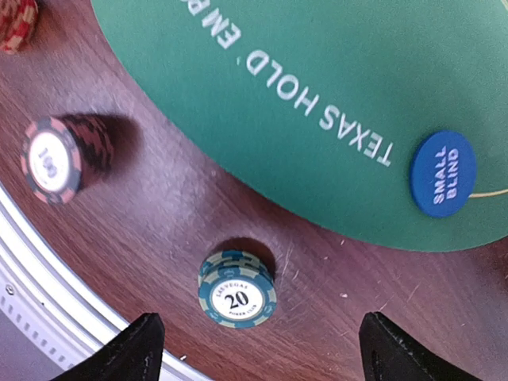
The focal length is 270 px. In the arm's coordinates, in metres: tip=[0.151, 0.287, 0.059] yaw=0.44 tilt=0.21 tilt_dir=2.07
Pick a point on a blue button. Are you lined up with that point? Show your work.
Blue button: pixel (443, 168)
Going straight down, the gripper lands at: (262, 286)
Gap right in the picture ≈ 0.098 m
Gap up in the picture ≈ 0.056 m
Picture right, in the arm's axes = (cos(yaw), sin(yaw)) = (cos(0.44), sin(0.44)) = (0.905, 0.426)
Picture up, in the arm's axes = (-sin(yaw), cos(yaw)) = (-0.426, 0.905)
Move = gap right × picture right + gap up × picture up = 0.098 × (0.905, 0.426) + 0.056 × (-0.426, 0.905) = (0.065, 0.092) m
Goal = tip + move = (0.151, 0.287) + (0.065, 0.092) = (0.216, 0.379) m
Length of the move = √(0.065² + 0.092²) = 0.113 m
Lined up (within 0.02 m)? 0.113 ≥ 0.02, so no
